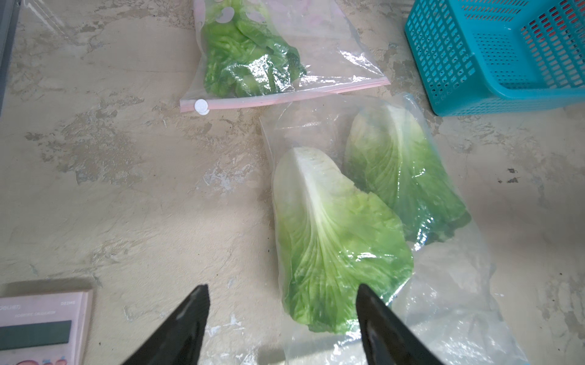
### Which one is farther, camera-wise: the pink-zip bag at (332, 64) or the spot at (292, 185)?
pink-zip bag at (332, 64)

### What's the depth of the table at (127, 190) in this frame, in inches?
9.7

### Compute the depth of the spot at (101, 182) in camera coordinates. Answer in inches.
9.6

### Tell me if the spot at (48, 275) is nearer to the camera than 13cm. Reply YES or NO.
NO.

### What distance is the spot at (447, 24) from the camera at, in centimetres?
30.3

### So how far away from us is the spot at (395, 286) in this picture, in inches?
6.8

